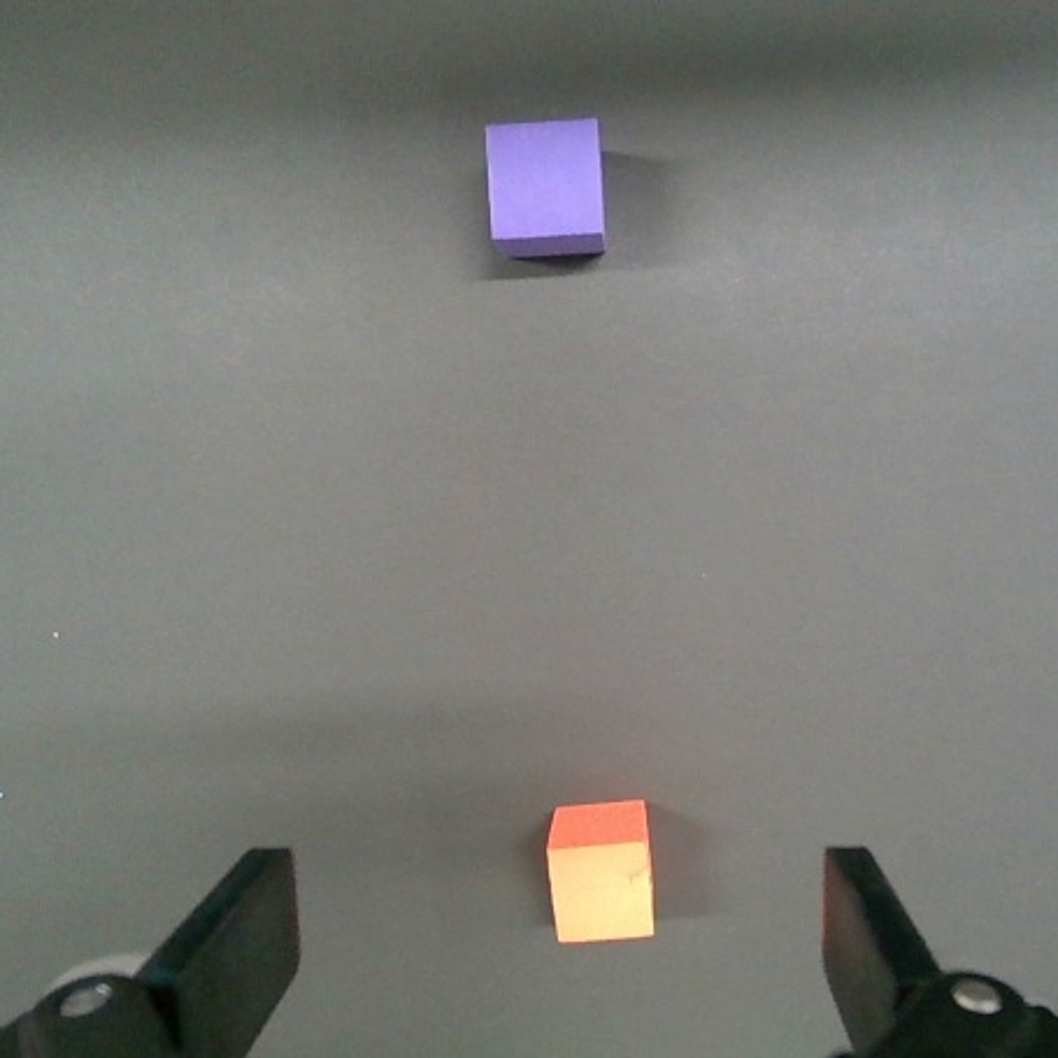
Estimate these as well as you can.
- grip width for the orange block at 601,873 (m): 0.064
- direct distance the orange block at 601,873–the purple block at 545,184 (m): 0.401
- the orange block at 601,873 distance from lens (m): 0.550
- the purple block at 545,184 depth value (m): 0.484
